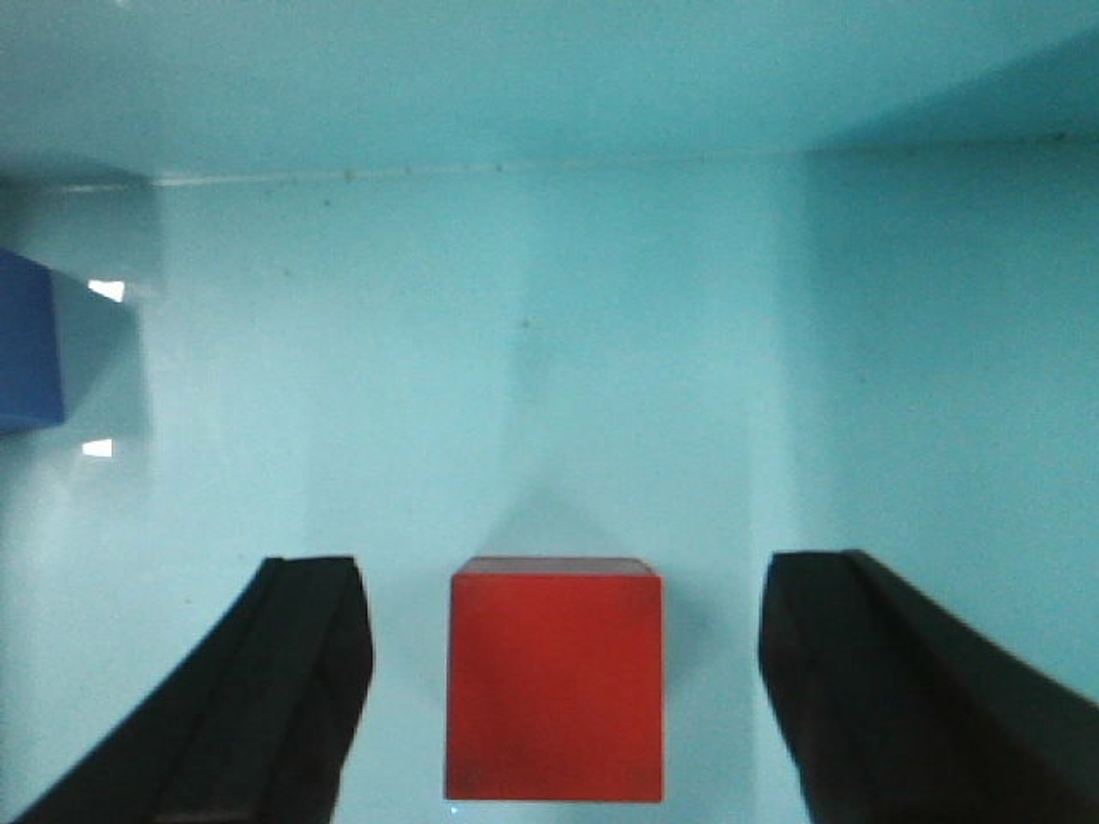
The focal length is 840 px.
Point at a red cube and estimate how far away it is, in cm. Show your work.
Position in the image: (555, 694)
Opposite edges: (449, 678), (661, 678)
Apparent size = 661 − 449 = 212 px
True size ≈ 3.5 cm
Depth = focal length × true size ÷ apparent size = 840 × 3.5 ÷ 212 = 13.9 cm
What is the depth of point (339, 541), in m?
0.182
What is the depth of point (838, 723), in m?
0.082
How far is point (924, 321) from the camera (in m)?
0.188
